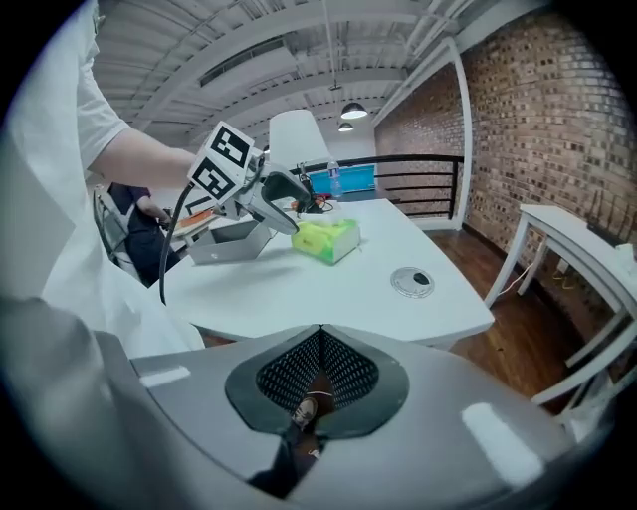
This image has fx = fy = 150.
Prompt: I'd like the distance from the camera to the black railing seen at x=453, y=187. A rough figure will do.
Response: 157 centimeters

Prompt: I'd like the distance from the camera to pixel x=325, y=128. A rough figure will do.
Response: 469 centimeters

Prompt: I'd like the distance from the camera to pixel x=257, y=307. A rough figure will do.
Response: 22 centimeters

Prompt: I'd like the distance from the camera to pixel x=291, y=181. A rough figure will do.
Response: 28 centimeters

Prompt: I'd like the distance from the camera to pixel x=270, y=215. A rough figure will do.
Response: 23 centimeters

Prompt: I'd like the distance from the camera to pixel x=258, y=304. A rough figure will do.
Response: 23 centimeters

Prompt: How far back from the lens is pixel x=334, y=145? A rough figure will do.
Response: 501 centimeters

Prompt: Say the depth of pixel x=348, y=113. A rough figure will do.
Response: 229 centimeters

